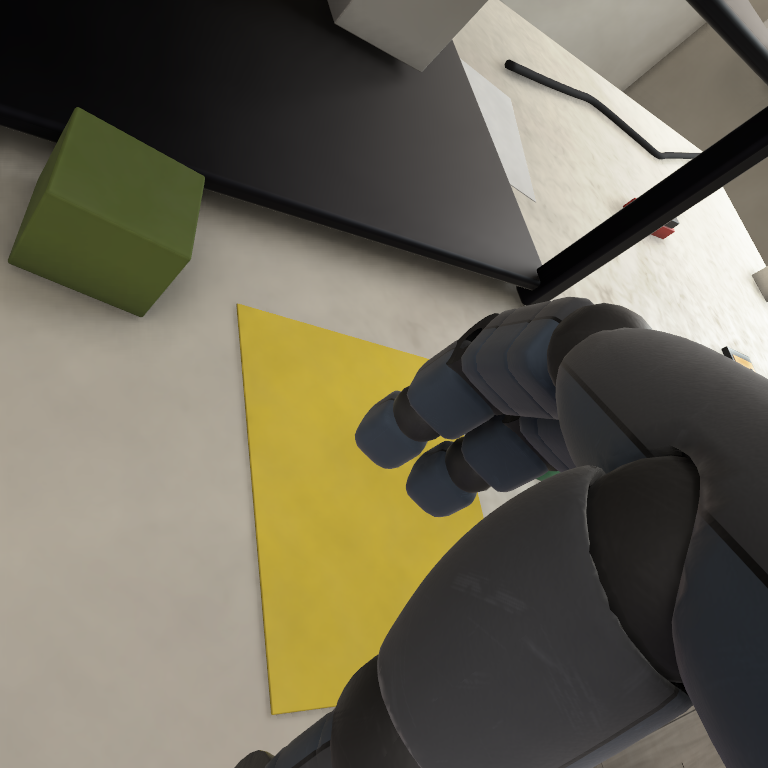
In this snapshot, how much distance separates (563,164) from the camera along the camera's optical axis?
3.990 ft

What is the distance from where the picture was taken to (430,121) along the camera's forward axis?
855 mm

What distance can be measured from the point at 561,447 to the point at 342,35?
2.584ft

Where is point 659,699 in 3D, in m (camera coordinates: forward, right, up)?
(0.068, 0.027, -0.030)

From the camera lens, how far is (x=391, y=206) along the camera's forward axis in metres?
0.71

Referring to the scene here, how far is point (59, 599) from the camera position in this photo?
1.231 ft

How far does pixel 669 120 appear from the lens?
144.23 inches

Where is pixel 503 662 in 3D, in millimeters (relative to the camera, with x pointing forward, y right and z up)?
(71, 12, -28)

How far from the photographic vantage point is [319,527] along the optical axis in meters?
0.51

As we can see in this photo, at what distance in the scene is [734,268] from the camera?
167.3cm

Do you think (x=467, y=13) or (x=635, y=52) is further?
(x=635, y=52)

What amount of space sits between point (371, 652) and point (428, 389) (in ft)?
1.24

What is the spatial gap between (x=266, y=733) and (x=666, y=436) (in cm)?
40.7

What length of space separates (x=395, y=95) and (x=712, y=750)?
2.14m

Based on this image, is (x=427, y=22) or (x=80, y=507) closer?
(x=80, y=507)

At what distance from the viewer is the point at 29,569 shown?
1.222ft

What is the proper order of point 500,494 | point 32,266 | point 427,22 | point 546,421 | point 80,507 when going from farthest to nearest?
point 427,22 > point 500,494 > point 32,266 > point 80,507 > point 546,421

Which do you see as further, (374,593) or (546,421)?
(374,593)

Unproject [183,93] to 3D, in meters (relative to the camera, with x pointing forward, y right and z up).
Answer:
(0.574, -0.164, 0.237)

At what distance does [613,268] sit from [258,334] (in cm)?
77.0

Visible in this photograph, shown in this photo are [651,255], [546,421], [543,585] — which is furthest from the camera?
[651,255]

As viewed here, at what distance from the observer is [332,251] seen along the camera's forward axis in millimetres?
672
